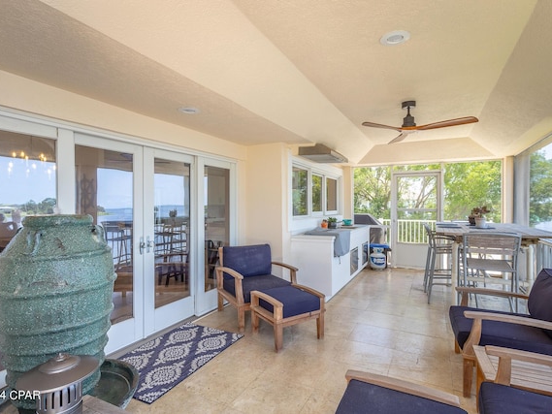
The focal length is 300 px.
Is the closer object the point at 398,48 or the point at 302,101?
the point at 398,48

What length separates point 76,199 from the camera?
8.37ft

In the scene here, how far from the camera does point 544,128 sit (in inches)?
138

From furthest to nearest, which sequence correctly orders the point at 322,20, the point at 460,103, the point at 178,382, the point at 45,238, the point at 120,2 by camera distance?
the point at 460,103 → the point at 178,382 → the point at 322,20 → the point at 120,2 → the point at 45,238

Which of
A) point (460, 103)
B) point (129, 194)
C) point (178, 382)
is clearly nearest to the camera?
point (178, 382)

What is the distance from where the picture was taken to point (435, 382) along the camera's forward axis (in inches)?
91.2

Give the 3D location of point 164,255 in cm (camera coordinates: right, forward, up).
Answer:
(-128, 341, -56)

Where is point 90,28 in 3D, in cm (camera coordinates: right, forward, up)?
(-97, 157, 94)

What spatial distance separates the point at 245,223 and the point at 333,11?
315 cm

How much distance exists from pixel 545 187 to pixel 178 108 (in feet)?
16.1

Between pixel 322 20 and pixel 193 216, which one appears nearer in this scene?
pixel 322 20

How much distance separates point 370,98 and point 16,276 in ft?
11.3

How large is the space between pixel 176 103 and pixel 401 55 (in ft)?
6.47

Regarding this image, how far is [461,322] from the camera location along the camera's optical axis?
93.1 inches

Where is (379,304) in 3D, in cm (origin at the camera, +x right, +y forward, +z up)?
(145, 410, -137)

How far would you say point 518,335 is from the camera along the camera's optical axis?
2101mm

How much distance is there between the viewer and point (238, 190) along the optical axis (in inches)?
175

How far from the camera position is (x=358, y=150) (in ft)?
19.3

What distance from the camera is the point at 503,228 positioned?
3.98 meters

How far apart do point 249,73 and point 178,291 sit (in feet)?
8.51

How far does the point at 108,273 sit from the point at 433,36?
2625 millimetres

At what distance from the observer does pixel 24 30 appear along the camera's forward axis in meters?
1.58

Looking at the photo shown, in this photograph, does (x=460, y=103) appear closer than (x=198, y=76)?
No
